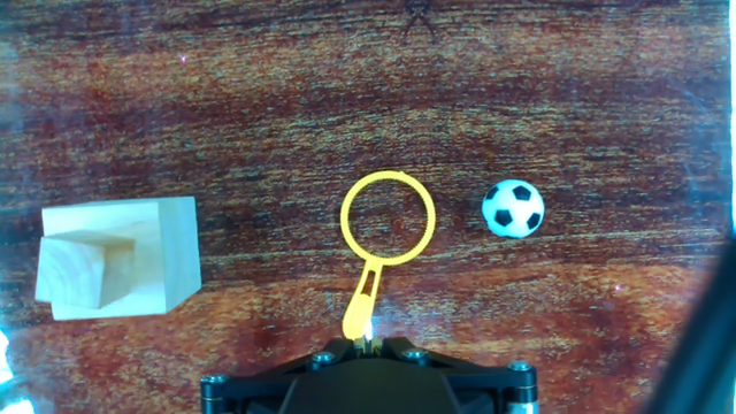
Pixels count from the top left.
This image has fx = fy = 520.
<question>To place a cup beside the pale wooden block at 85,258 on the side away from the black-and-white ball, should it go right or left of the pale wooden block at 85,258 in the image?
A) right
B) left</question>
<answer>B</answer>
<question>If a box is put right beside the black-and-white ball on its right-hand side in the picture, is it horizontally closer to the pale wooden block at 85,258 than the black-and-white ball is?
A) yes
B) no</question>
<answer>B</answer>
